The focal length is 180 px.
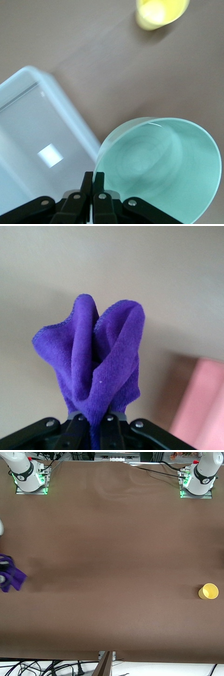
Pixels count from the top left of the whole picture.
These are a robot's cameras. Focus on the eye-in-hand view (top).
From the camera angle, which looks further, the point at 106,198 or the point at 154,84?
the point at 154,84

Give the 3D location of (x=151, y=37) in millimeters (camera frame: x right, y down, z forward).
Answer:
(79, -148, 362)

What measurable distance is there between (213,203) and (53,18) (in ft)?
1.838

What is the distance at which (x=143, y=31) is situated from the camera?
35.9 cm

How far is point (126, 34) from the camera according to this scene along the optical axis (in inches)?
14.14

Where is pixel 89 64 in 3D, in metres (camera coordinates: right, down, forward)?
(-0.046, -0.097, 0.370)

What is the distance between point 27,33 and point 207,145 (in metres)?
0.367

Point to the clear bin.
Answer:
(10, 153)

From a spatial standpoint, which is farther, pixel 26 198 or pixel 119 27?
pixel 26 198

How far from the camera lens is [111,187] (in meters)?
0.203

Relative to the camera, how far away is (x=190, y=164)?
7.92 inches

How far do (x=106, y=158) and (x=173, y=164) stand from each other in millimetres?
78

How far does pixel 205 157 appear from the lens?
0.614 ft

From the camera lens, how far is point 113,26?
35.5cm

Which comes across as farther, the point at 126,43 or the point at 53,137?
the point at 53,137

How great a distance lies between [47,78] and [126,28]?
0.181 m

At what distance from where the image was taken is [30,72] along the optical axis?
0.291 m

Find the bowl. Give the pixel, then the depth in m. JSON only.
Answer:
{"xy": [160, 168], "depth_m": 0.214}

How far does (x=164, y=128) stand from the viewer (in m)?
0.204
